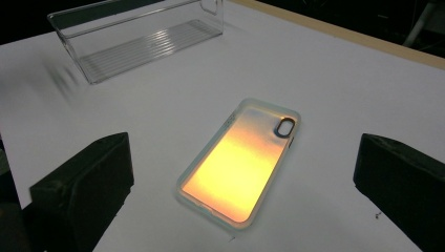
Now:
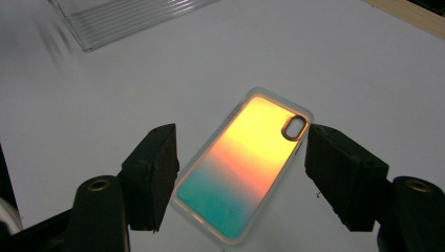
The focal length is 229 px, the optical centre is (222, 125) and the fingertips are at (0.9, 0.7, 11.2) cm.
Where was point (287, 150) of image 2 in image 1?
[280, 145]
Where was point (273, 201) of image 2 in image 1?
[275, 187]
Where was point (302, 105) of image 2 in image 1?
[290, 108]
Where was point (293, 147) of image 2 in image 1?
[285, 142]
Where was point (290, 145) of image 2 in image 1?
[282, 141]
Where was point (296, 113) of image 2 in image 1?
[285, 116]
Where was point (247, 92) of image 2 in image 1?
[239, 103]
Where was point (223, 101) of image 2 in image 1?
[218, 112]
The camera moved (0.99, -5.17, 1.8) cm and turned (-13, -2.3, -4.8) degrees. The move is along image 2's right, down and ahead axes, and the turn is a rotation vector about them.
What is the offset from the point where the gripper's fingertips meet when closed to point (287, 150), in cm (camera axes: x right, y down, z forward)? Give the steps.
In image 1: (280, 145)
Lens distortion: small
With the camera's turn undone = (280, 145) rotated by (13, 2.3, 4.8) degrees = (290, 98)
Shift in y = 98 - 150 = -52 px
Pixels from centre = 98 - 125 = -27 px
Depth = (focal length * move down - pixels from centre * move ahead) / shift = (229 * (-5.17) - (-27) * 1.8) / (-52) = (-1183.93 - (-48.6)) / (-52) = -1135.33 / (-52) = 21.8 cm
Right of the camera = (x - centre x) * depth / focal length = (287 - 222) * 21.8 / 229 = 6.2 cm
Down from the camera = (y - centre y) * depth / focal length = (150 - 125) * 21.8 / 229 = 2.4 cm
Offset = (right, down, depth) - fingertips = (6.2, 2.4, 21.8) - (0.9, 0.7, 11.2) = (5.3, 1.7, 10.6) cm
Would the fingertips close on that exact spot? no
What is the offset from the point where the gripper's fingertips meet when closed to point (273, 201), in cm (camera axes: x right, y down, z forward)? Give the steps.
In image 1: (275, 187)
Lens distortion: small
With the camera's turn undone = (275, 187) rotated by (13, 2.3, 4.8) degrees = (280, 138)
Shift in y = 138 - 201 = -63 px
Pixels from centre = 138 - 125 = 13 px
Depth = (focal length * move down - pixels from centre * move ahead) / shift = (229 * (-5.17) - 13 * 1.8) / (-63) = (-1183.93 - 23.4) / (-63) = -1207.33 / (-63) = 19.2 cm
Right of the camera = (x - centre x) * depth / focal length = (273 - 222) * 19.2 / 229 = 4.3 cm
Down from the camera = (y - centre y) * depth / focal length = (201 - 125) * 19.2 / 229 = 6.4 cm
Offset = (right, down, depth) - fingertips = (4.3, 6.4, 19.2) - (0.9, 0.7, 11.2) = (3.4, 5.7, 8.0) cm
Would the fingertips close on that exact spot? no
